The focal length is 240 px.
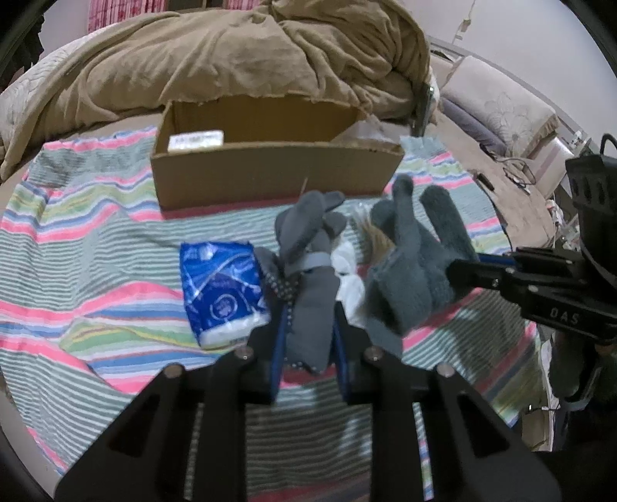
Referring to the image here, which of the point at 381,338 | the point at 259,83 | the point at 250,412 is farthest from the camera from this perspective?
the point at 259,83

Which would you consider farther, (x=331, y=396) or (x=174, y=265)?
(x=174, y=265)

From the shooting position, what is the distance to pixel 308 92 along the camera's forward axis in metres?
0.429

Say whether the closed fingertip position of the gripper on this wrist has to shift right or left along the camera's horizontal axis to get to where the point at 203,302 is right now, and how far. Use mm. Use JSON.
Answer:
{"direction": "left", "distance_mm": 66}

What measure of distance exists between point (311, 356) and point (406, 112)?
748 mm

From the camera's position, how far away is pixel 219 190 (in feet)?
0.650

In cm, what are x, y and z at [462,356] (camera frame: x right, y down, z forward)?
(12.2, 8.4, 14.2)

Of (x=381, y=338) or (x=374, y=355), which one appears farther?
(x=381, y=338)

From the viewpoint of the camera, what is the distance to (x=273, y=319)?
0.103m

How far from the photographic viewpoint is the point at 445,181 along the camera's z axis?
37.3 cm

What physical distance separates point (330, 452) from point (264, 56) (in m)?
0.574

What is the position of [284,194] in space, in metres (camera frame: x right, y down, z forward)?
(-0.022, -0.055, 0.232)

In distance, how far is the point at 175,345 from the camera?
12.0 cm

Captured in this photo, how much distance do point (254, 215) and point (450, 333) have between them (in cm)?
20.3

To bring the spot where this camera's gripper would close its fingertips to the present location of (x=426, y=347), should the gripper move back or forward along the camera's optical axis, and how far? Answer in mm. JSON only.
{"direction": "forward", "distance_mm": 35}

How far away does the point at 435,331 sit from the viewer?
174 mm

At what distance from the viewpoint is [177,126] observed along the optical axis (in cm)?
22.5

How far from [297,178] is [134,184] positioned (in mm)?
192

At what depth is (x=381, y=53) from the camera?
415mm

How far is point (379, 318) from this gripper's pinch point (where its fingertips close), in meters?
0.056

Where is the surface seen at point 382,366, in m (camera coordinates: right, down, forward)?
(0.026, 0.040, 0.071)

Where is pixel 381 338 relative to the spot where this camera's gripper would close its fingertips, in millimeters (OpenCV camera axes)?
(50, 24, 14)

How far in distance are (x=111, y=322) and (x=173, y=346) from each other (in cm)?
5.5

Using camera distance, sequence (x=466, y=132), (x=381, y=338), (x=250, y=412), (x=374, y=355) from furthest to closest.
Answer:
1. (x=466, y=132)
2. (x=381, y=338)
3. (x=250, y=412)
4. (x=374, y=355)

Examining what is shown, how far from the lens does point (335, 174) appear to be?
0.227 m

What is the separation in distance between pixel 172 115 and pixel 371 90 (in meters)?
0.481

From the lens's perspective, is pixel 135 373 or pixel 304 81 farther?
pixel 304 81
